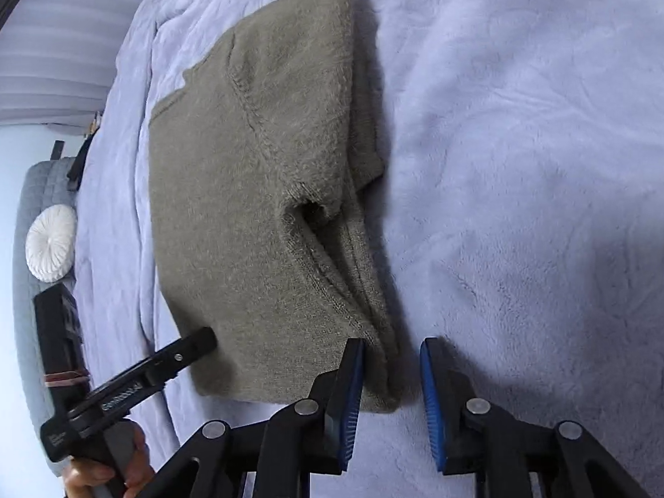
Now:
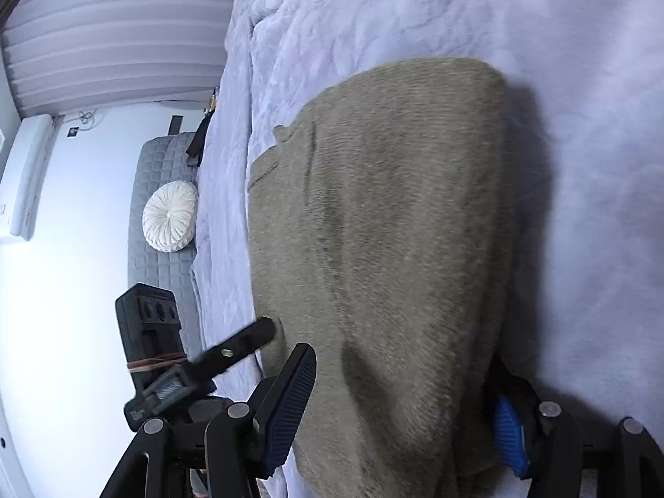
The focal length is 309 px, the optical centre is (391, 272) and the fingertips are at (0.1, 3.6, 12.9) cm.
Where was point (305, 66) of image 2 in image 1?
[218, 25]
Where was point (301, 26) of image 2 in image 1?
[221, 0]
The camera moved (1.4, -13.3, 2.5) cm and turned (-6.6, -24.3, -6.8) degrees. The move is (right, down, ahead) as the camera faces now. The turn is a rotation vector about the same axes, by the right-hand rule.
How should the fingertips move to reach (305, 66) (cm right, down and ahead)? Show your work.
In image 1: (218, 25)
Lens distortion: too large to triangulate
Depth: about 19.7 cm
Right of the camera: about -6.8 cm
Down from the camera: about -16.2 cm
Offset = (right, down, depth) - fingertips = (-6.8, -16.2, 19.7) - (0.1, 3.6, 12.9) = (-6.9, -19.8, 6.8) cm
Is that point where the fingertips would close? no
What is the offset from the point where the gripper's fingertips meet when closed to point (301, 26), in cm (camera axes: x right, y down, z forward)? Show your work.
In image 1: (221, 0)
Lens distortion: too large to triangulate
Depth: about 19.4 cm
Right of the camera: about -7.7 cm
Down from the camera: about -21.1 cm
Offset = (right, down, depth) - fingertips = (-7.7, -21.1, 19.4) - (0.1, 3.6, 12.9) = (-7.8, -24.7, 6.5) cm
Is that point where the fingertips would close? no
